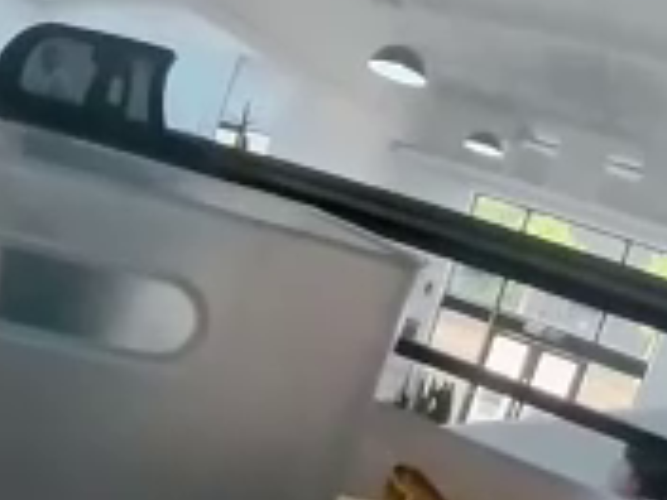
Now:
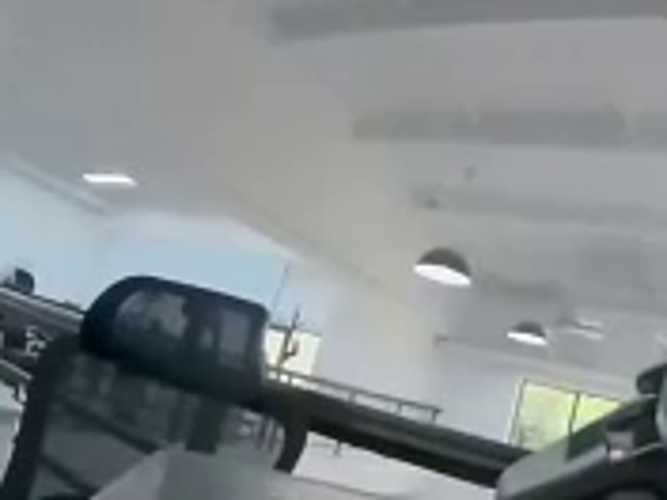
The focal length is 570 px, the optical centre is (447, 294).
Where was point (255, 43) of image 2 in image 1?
out of view
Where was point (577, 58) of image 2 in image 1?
out of view
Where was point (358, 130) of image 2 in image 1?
out of view
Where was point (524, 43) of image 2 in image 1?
out of view
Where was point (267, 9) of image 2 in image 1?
out of view
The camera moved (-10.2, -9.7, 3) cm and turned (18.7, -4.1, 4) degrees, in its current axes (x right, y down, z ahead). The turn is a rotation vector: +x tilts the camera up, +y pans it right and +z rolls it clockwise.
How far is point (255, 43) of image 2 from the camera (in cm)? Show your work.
Same point in image 1: out of view, so can't triangulate
Depth by eye ~ 439.9 cm
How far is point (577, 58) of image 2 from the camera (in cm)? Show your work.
Same point in image 1: out of view, so can't triangulate
Depth by eye ~ 393.3 cm
